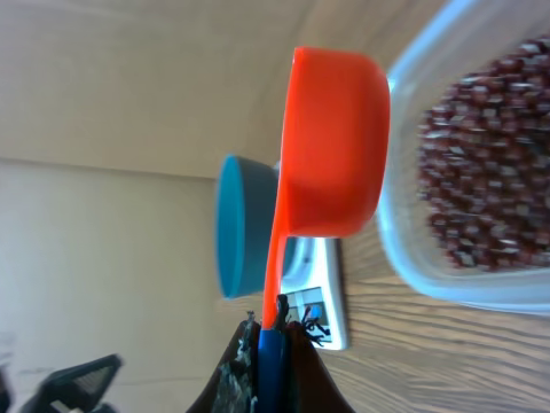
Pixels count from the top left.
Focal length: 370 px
Q: How far back from the lens is the spot at <132, 270>?
A: 1128 mm
Q: Compute the depth of the spot at <236, 293> in camera coordinates.
A: 391 mm
Q: Give an estimate of the distance between the spot at <236, 293> and the spot at <132, 270>.
A: 839 mm
Q: Need depth of the spot at <83, 295> from the camera.
A: 1084 mm
